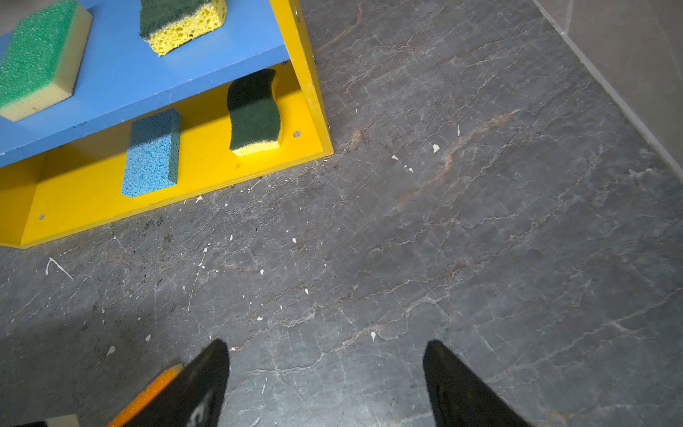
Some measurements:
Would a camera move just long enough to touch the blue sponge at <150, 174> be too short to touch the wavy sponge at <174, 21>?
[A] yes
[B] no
[B]

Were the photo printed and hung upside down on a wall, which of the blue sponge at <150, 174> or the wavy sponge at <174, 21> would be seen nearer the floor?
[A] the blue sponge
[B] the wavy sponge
[B]

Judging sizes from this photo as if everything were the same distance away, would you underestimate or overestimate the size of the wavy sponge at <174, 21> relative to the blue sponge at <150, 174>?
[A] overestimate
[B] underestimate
[A]

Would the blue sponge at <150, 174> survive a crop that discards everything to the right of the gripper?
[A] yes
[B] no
[A]

